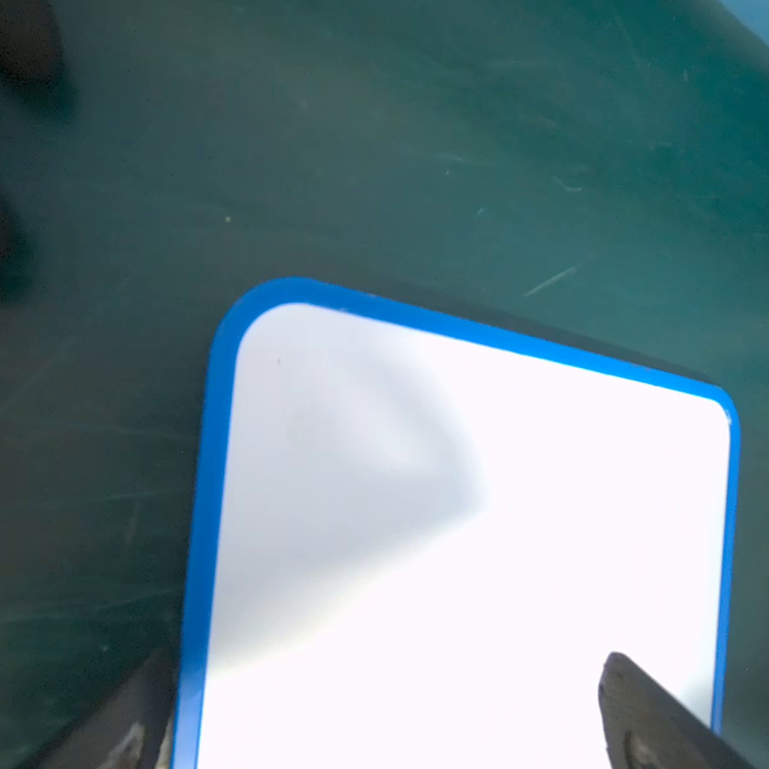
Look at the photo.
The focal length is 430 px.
Is the whiteboard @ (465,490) within 10 mm of the gripper's line of approach? Reply YES or NO.
=> NO
Still short of the whiteboard after the jaws advance 60 mm straight ahead? Reply YES or NO.
=> NO
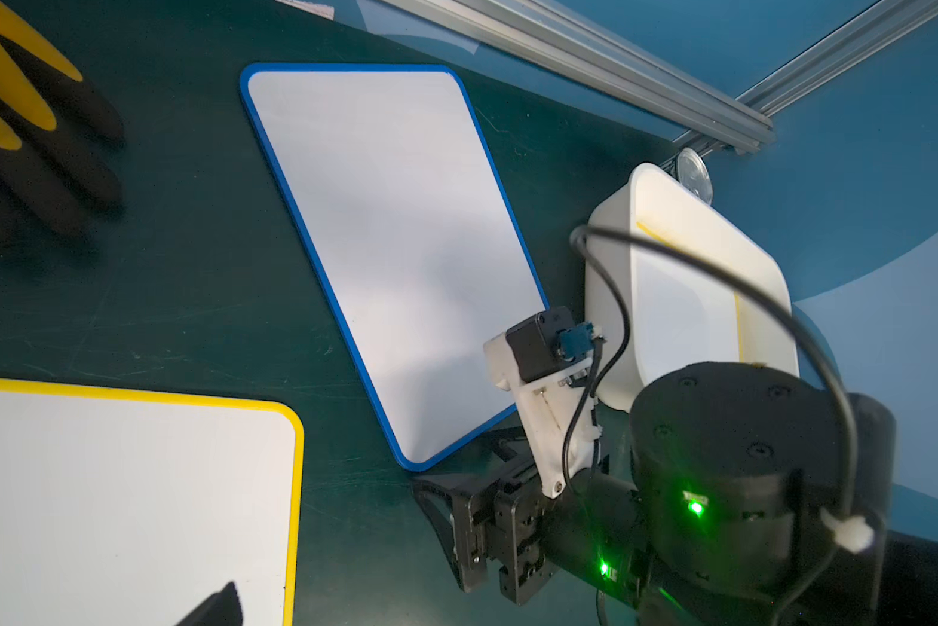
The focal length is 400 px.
Still short of the blue-edged whiteboard @ (368,133) after the jaws advance 200 mm straight ahead? Reply YES or NO.
=> YES
